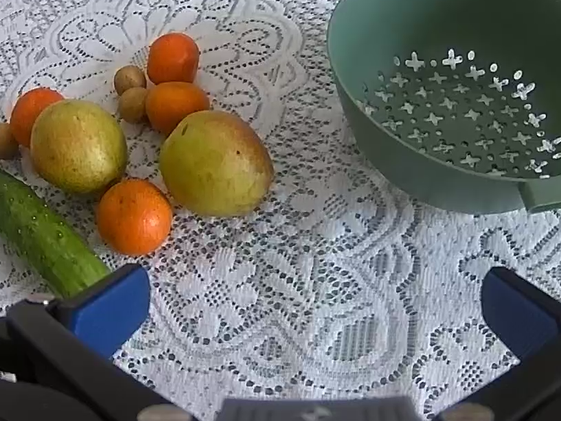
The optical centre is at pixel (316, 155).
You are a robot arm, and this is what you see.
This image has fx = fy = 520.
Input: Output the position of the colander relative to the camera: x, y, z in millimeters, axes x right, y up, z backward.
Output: 126, 44, -389
